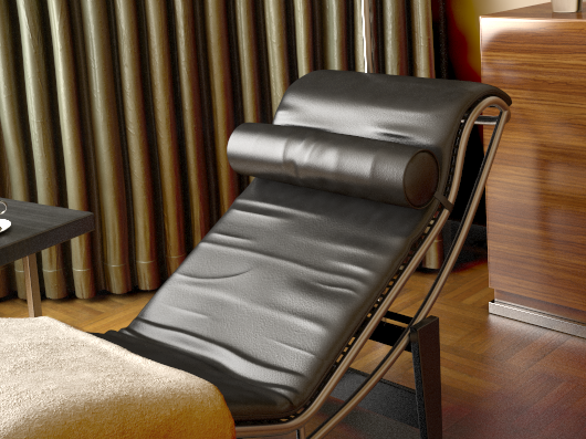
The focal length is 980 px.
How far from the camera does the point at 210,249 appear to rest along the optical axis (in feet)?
7.72

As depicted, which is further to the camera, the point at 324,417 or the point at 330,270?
the point at 324,417

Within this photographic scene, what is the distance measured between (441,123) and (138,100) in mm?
1320

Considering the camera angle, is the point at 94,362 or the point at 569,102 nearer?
the point at 94,362

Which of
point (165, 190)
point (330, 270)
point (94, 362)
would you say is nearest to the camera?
point (94, 362)

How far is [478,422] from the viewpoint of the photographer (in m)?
2.38

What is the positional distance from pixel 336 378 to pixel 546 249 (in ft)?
3.36

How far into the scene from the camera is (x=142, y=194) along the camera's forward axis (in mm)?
3244

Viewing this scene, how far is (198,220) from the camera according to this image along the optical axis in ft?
10.9

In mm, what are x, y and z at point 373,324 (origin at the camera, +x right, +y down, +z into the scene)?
(162, 208, 2010)

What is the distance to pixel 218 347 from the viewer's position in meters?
2.10

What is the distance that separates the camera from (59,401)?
1.56m

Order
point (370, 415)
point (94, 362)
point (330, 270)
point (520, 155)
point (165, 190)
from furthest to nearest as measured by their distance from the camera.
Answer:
1. point (165, 190)
2. point (520, 155)
3. point (370, 415)
4. point (330, 270)
5. point (94, 362)

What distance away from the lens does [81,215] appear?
244cm

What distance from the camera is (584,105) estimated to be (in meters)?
2.52

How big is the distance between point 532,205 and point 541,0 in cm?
72

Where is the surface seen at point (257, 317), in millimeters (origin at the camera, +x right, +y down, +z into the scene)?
(-72, 201, 2118)

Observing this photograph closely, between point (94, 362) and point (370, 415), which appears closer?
point (94, 362)

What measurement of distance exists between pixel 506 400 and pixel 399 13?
127cm

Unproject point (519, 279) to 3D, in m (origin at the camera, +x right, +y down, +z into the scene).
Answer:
(0.65, 0.17, 2.84)

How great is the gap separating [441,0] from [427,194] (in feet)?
4.63

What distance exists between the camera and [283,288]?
7.03 ft

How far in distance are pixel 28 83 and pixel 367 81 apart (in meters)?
1.27
